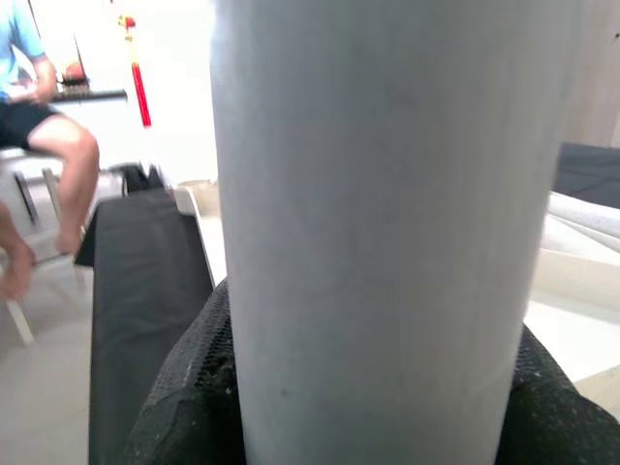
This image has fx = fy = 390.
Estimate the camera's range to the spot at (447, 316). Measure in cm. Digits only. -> 5.9
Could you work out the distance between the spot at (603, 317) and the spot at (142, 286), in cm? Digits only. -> 36.9
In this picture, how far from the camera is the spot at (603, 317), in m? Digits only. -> 0.239
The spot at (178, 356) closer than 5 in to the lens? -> Yes
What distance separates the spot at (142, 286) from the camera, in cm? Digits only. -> 38.0
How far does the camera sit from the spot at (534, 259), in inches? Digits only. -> 2.5
